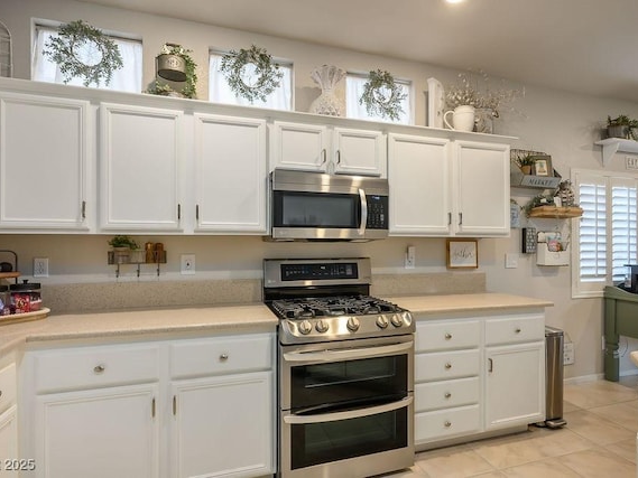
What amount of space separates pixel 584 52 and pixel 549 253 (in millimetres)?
1648

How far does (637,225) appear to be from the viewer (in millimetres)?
3859

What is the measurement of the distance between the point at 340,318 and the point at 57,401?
4.52 ft

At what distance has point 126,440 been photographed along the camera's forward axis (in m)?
1.89

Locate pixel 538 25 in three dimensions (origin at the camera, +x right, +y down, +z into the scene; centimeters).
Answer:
(146, -142, 253)

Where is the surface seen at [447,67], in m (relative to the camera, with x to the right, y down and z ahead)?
(1.08, -1.43, 3.22)

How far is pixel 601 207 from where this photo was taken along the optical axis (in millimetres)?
3714

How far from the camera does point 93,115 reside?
213 centimetres

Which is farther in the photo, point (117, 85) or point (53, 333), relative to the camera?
point (117, 85)

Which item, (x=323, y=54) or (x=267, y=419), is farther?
(x=323, y=54)

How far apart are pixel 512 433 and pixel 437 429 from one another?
0.71 m

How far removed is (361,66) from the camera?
299 centimetres

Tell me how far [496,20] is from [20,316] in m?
3.25

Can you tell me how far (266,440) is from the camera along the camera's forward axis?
2083 millimetres

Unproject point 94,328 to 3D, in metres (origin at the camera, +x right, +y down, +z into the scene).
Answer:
(-1.07, 0.43, 1.88)

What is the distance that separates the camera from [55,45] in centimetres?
217

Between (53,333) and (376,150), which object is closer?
(53,333)

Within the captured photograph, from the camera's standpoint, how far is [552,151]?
3557 millimetres

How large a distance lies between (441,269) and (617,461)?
163cm

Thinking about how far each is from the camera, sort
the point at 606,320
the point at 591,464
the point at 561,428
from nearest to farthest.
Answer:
the point at 591,464 → the point at 561,428 → the point at 606,320

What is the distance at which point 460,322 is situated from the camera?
248cm

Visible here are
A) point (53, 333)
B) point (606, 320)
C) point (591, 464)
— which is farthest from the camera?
point (606, 320)

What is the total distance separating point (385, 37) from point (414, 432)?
8.65 ft
